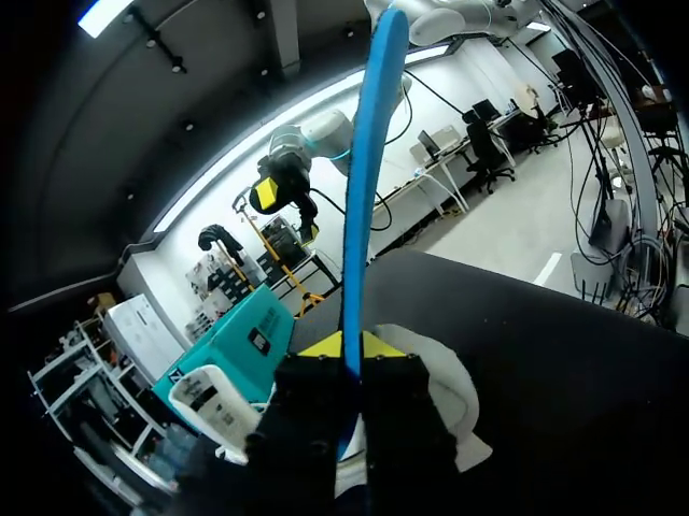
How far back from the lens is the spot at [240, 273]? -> 2.57 m
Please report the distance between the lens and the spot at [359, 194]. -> 0.07 m
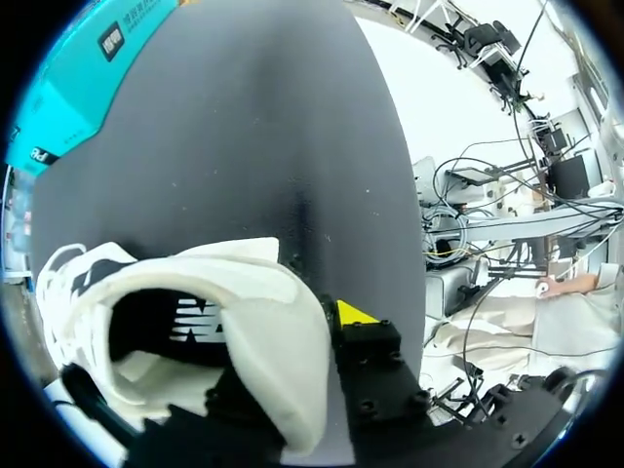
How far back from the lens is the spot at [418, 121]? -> 1.23 m
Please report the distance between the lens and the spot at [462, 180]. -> 0.77 m
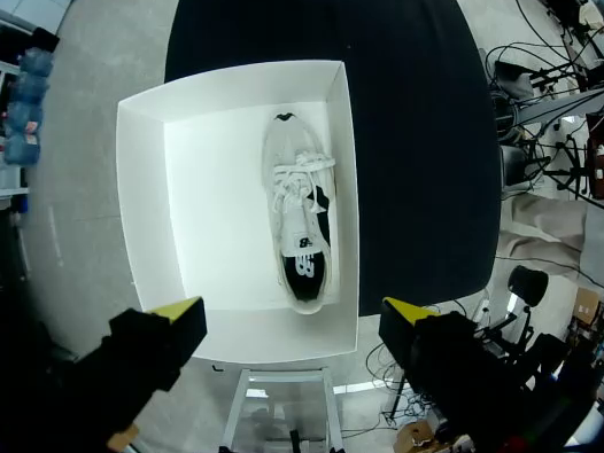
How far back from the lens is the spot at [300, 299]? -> 0.33 m
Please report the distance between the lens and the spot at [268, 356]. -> 0.31 m
